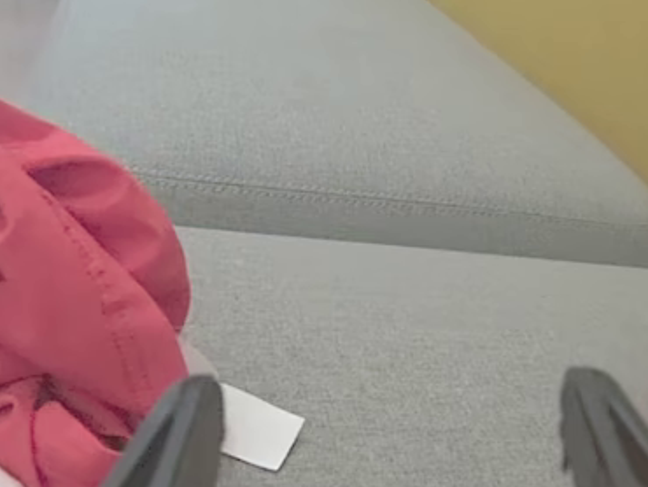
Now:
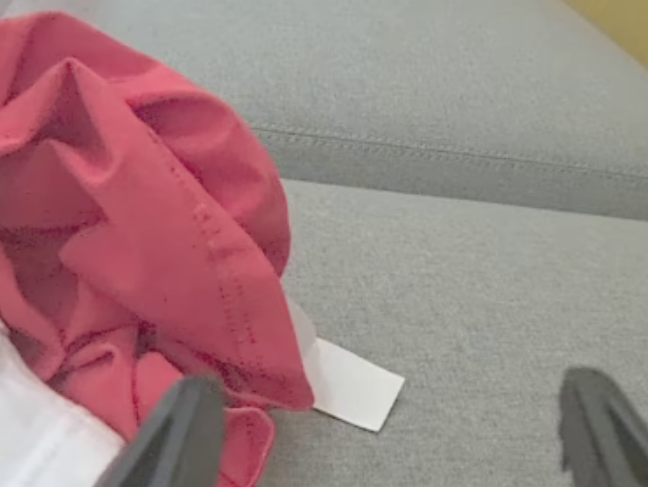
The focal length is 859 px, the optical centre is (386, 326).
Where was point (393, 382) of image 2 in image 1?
[293, 423]
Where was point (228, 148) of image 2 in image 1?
[124, 206]
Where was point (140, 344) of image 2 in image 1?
[41, 394]
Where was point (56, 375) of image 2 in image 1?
out of view
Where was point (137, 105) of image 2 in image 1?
[34, 170]
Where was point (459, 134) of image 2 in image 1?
[382, 180]
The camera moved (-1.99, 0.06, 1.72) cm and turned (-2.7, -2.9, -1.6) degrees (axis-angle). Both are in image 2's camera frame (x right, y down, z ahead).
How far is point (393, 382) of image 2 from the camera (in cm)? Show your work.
Match in image 1: (293, 423)
Lens distortion: small
With the camera's turn undone = (293, 423) rotated by (2.7, 2.9, 1.6) degrees = (335, 380)
Parallax in x = 335 - 393 = -58 px
Pixels from centre = 335 - 386 = -51 px
Depth = (focal length * move right - pixels from centre * move ahead) / parallax = (859 * (-1.99) - (-51) * 1.72) / (-58) = (-1709.41 - (-87.72)) / (-58) = -1621.69 / (-58) = 28.0 cm
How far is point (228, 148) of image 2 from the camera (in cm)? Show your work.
Match in image 1: (124, 206)
Lens distortion: small
With the camera's turn undone = (124, 206) rotated by (2.7, 2.9, 1.6) degrees = (173, 160)
Parallax in x = 173 - 228 = -55 px
Pixels from centre = 173 - 386 = -213 px
Depth = (focal length * move right - pixels from centre * move ahead) / parallax = (859 * (-1.99) - (-213) * 1.72) / (-55) = (-1709.41 - (-366.36)) / (-55) = -1343.05 / (-55) = 24.4 cm
